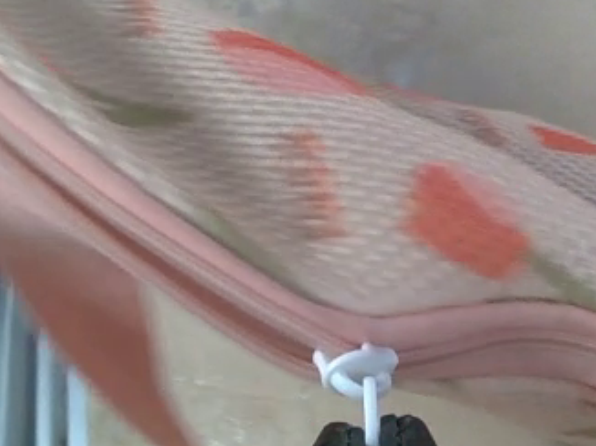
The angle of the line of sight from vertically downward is 40 degrees.
